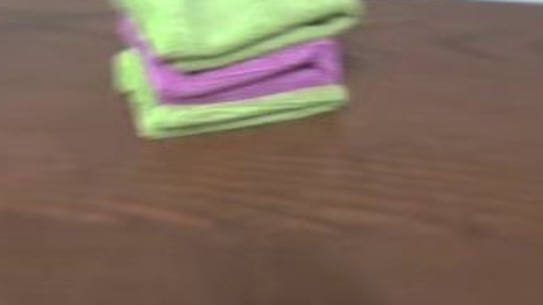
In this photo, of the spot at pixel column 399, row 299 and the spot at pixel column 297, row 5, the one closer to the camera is the spot at pixel column 399, row 299.
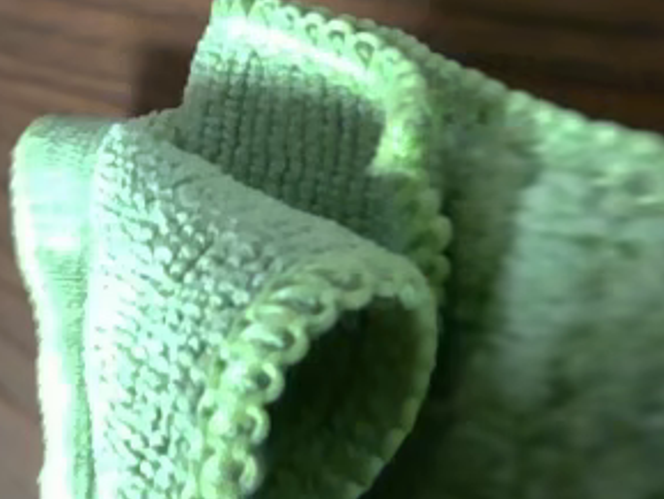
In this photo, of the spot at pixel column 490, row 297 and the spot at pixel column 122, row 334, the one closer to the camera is the spot at pixel column 122, row 334.
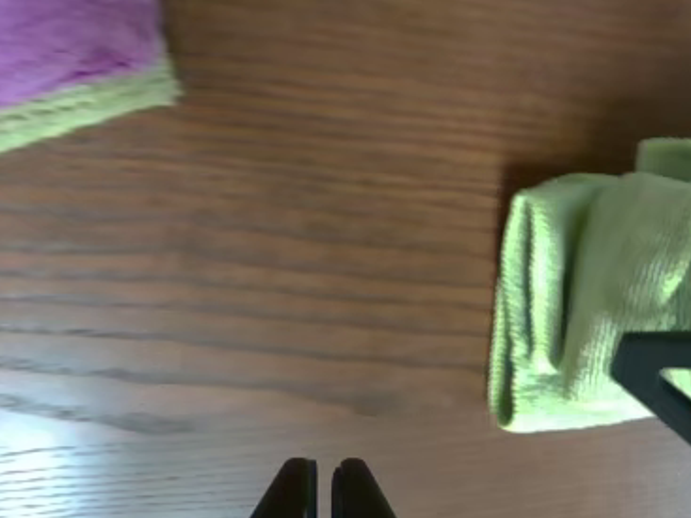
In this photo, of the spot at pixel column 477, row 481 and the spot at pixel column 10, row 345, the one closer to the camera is the spot at pixel column 10, row 345.
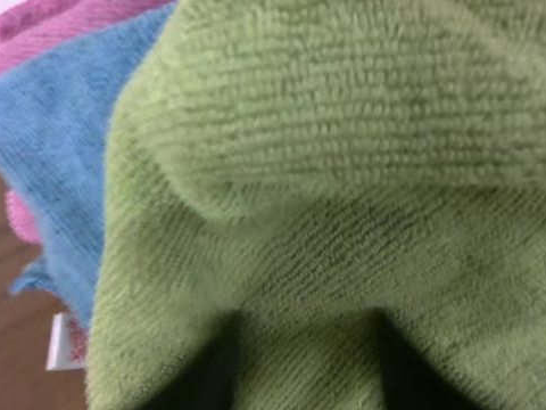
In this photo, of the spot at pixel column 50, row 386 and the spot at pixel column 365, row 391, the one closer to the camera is the spot at pixel column 365, row 391.
